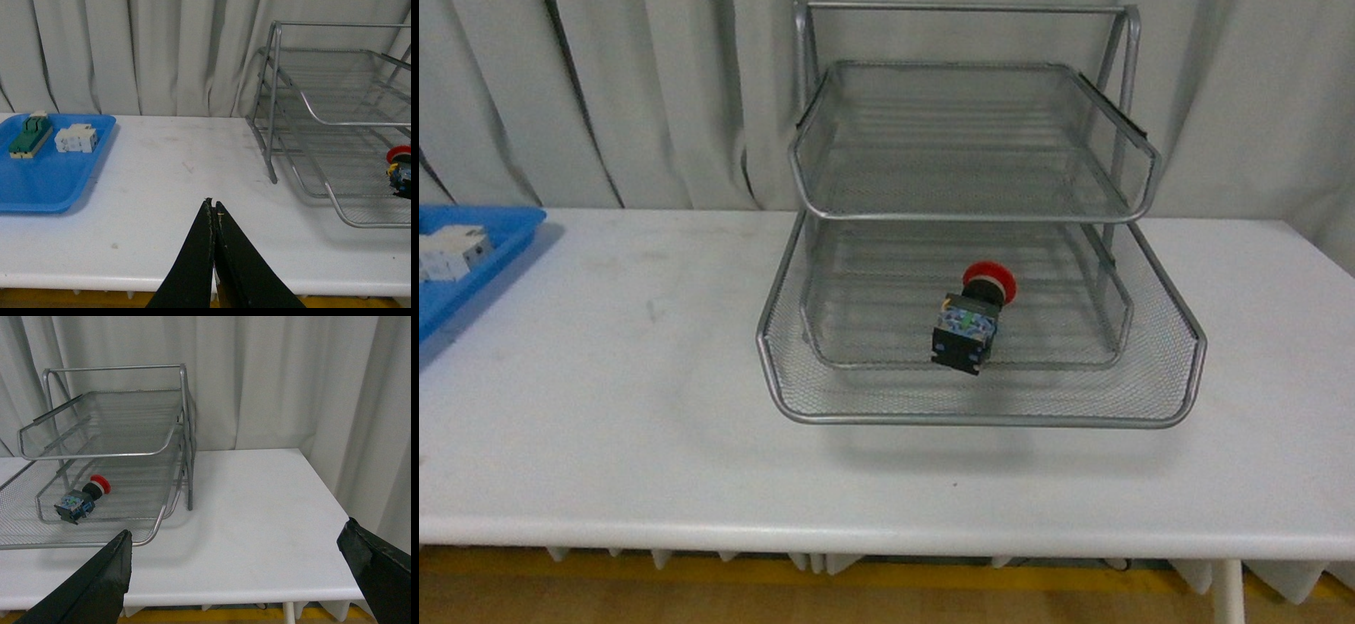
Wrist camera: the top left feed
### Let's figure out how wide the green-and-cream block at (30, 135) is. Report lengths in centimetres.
It measures about 5.8 cm.

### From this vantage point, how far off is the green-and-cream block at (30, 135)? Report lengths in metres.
0.605 m or so.

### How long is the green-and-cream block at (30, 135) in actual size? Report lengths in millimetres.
I'd say 122 mm.

